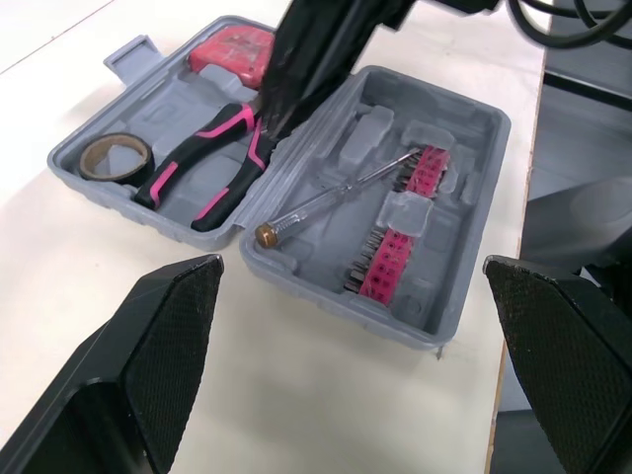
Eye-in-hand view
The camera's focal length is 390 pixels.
**Question:** Which side of the pink bit strip, left or right as the camera sees it, would you poke so that it slides farther from the tape roll?
A. left
B. right
**Answer:** A

**Question:** Suppose the image is cut down the middle and the two halves trade places. Would the tape roll then sit in the left-hand half?
A. yes
B. no
**Answer:** B

